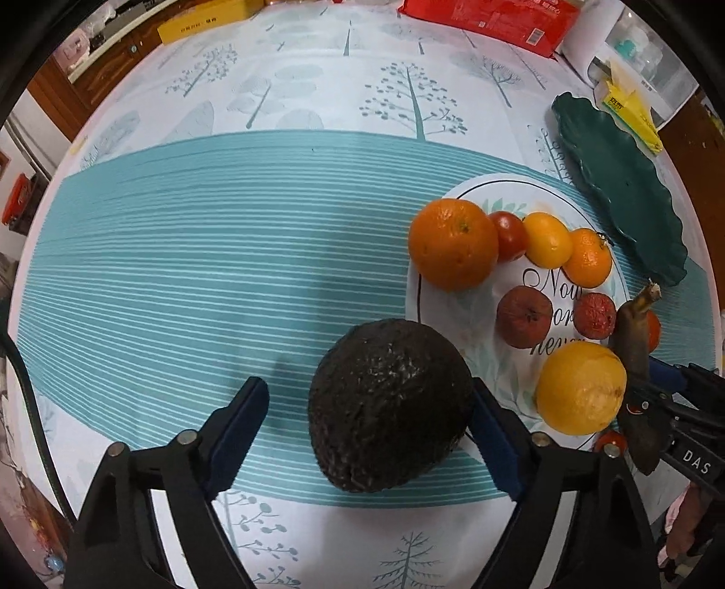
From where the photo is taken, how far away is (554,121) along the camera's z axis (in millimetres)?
193

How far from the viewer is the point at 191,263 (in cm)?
13.9

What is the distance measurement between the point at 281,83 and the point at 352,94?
0.223ft

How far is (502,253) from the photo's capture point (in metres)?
0.134

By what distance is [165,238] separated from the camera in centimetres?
14.2

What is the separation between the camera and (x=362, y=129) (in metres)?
0.166

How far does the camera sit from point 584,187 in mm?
170

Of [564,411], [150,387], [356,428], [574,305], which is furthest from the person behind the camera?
[574,305]

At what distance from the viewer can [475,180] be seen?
0.162 meters

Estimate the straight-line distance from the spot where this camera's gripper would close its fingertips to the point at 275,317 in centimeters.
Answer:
5.2

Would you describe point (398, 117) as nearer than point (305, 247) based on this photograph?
No

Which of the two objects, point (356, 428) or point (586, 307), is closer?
point (356, 428)

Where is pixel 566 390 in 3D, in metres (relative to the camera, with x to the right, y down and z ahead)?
(0.095, 0.039, 0.099)

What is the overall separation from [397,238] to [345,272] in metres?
0.034

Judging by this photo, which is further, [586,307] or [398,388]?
[586,307]

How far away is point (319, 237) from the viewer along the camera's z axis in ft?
0.479

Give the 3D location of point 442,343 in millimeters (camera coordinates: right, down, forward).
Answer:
(27, 12, 89)

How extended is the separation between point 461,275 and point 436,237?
0.067 ft

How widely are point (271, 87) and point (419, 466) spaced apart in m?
0.280

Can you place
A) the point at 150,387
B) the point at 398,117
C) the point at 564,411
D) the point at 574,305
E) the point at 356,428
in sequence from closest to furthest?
the point at 356,428
the point at 564,411
the point at 150,387
the point at 574,305
the point at 398,117

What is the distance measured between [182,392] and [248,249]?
8.8cm

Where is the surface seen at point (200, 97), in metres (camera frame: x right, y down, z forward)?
(-0.152, -0.198, 0.174)

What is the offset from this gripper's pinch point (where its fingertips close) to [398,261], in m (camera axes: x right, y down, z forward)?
(0.020, -0.059, 0.015)

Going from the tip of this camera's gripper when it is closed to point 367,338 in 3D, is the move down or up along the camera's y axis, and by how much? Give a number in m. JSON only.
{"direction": "up", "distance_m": 0.025}

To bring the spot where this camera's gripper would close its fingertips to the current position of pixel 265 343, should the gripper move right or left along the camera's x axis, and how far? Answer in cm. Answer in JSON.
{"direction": "left", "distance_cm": 4.7}

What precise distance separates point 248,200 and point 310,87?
0.124 meters

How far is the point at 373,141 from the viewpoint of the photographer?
164 millimetres
